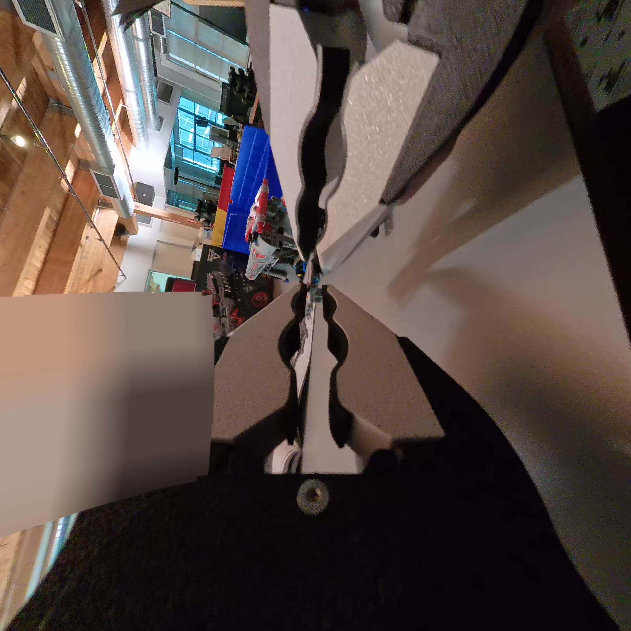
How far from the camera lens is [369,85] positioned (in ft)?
0.27

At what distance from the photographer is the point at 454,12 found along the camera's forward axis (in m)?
0.06

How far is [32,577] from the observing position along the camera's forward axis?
155.25 inches

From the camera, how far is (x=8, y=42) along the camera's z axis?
288.7cm

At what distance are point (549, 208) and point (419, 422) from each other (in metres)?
0.10

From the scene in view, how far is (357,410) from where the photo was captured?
0.230 ft

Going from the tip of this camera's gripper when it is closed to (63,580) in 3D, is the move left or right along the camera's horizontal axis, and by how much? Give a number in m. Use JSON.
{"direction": "left", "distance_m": 0.041}

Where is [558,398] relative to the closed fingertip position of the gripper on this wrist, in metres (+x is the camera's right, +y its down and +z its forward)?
(0.087, 0.044, -0.058)

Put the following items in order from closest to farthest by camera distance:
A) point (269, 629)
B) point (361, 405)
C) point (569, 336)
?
point (269, 629) < point (361, 405) < point (569, 336)

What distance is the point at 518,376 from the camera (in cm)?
10.7

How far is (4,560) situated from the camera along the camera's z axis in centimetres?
380.5

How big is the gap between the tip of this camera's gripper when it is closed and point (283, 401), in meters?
0.09

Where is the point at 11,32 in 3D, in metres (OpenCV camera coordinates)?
(-3.360, -3.124, 2.924)

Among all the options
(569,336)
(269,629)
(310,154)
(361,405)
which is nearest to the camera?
(269,629)

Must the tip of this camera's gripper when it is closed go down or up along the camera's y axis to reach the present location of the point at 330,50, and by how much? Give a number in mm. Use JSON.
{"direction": "up", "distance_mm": 73}

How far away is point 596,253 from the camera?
3.57 inches

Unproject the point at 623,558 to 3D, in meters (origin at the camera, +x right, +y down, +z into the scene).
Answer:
(0.087, 0.069, 0.075)

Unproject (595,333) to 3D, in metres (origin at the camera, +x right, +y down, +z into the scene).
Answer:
(0.093, 0.006, 0.088)

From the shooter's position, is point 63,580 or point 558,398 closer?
point 63,580

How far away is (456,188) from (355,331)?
113 mm

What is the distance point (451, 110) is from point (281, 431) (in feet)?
0.32

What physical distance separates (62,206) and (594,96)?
6843mm

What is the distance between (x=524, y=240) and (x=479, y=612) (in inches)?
4.89

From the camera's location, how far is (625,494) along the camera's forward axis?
0.251ft

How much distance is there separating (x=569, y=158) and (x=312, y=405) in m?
0.26

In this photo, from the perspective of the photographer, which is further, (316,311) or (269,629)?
(316,311)
